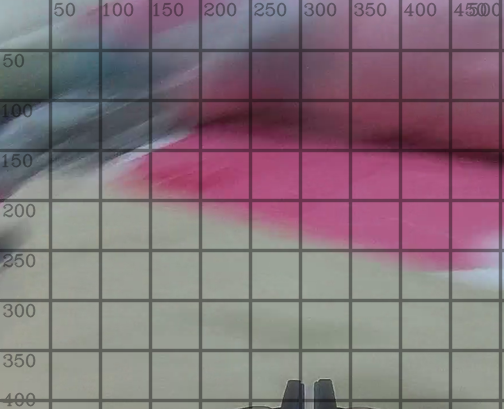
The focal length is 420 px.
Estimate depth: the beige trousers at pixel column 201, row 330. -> From the viewpoint of this photo, the beige trousers at pixel column 201, row 330 are 25.3 cm away.
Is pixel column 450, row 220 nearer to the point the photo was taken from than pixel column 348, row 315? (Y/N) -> N
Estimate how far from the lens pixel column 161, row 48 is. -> Relative to the camera, pixel column 161, row 48 sits at a depth of 57.5 cm.
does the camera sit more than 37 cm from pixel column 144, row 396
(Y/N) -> N
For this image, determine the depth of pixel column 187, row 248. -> The camera's distance to pixel column 187, row 248 comes out to 32.4 cm.
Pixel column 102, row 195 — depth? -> The estimated depth of pixel column 102, row 195 from the camera is 41.5 cm.
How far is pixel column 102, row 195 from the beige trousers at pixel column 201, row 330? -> The real-world distance between pixel column 102, row 195 and the beige trousers at pixel column 201, row 330 is approximately 22.0 cm.
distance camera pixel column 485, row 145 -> Relative to the camera, pixel column 485, row 145 sits at a depth of 37.0 cm.
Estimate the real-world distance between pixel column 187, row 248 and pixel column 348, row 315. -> The segment joining pixel column 187, row 248 and pixel column 348, row 315 has a length of 13.5 cm.
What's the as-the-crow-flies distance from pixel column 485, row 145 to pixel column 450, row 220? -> The estimated distance from pixel column 450, row 220 to pixel column 485, row 145 is 10.3 cm.
